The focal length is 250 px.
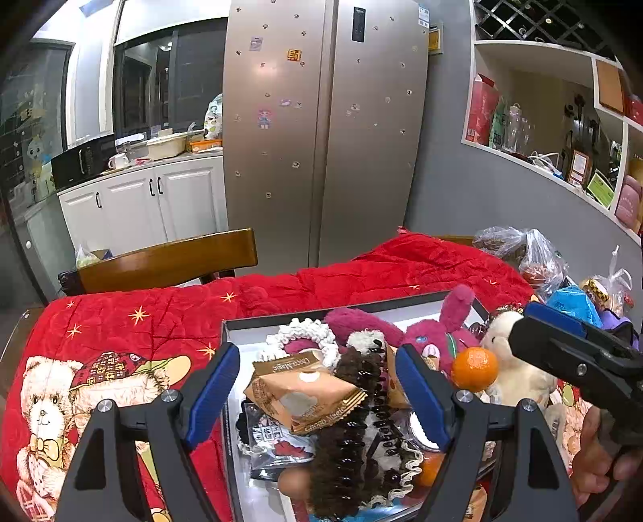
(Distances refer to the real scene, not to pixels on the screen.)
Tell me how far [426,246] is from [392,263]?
7.6 cm

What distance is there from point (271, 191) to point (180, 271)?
0.697 m

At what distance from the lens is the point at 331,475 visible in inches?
4.09

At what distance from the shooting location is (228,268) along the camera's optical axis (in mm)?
447

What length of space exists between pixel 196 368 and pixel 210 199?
1.361 meters

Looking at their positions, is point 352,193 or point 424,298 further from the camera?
point 352,193

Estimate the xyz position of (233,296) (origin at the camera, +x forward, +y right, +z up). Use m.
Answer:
(0.308, -0.107, -0.026)

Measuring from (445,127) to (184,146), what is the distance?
1.515m

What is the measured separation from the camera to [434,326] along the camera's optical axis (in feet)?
0.668

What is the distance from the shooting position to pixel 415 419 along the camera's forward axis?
15.2 cm

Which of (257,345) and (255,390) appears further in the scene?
(257,345)

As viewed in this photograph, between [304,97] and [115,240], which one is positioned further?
[115,240]

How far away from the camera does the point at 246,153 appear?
2.930 ft

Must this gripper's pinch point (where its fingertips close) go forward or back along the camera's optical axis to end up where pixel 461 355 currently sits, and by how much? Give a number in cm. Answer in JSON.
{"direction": "forward", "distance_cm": 2.6}

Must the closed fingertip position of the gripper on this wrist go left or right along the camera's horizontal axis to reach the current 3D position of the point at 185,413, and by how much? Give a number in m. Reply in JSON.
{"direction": "left", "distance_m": 0.043}

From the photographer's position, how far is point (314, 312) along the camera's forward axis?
24.8cm

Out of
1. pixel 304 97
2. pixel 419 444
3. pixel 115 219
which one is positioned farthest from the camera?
pixel 115 219

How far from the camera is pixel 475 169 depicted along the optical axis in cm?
78.0

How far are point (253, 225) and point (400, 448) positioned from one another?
1089 mm

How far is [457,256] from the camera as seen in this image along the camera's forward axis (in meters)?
0.400

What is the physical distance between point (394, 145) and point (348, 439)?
117.1 cm

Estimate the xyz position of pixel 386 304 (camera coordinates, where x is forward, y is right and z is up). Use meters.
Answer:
(0.269, 0.078, -0.031)

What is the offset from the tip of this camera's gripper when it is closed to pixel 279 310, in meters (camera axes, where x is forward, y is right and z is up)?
(0.168, -0.044, -0.006)

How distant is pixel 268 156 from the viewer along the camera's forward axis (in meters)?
0.925

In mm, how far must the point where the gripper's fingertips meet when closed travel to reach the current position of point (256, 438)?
89

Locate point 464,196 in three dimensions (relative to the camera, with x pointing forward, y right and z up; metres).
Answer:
(0.873, 0.632, 0.344)

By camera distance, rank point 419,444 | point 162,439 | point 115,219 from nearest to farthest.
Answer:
point 162,439
point 419,444
point 115,219
